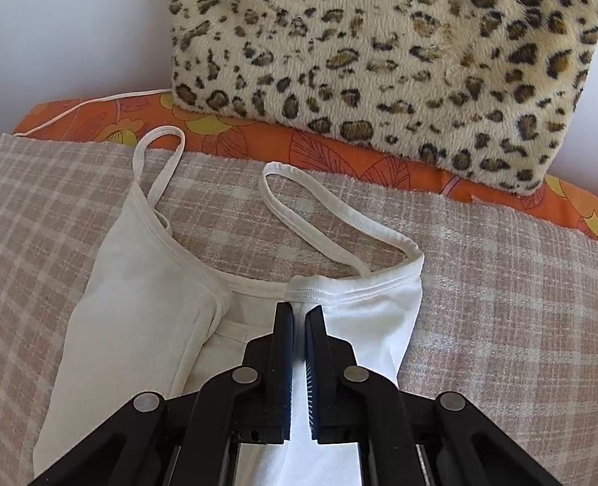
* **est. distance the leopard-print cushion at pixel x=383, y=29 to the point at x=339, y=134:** 9 cm
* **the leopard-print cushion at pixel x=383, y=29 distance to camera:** 18 cm
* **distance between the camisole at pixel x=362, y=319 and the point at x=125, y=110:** 33 cm
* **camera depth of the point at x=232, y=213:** 22 cm
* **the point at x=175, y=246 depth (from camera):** 19 cm
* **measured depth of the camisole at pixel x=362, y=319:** 17 cm
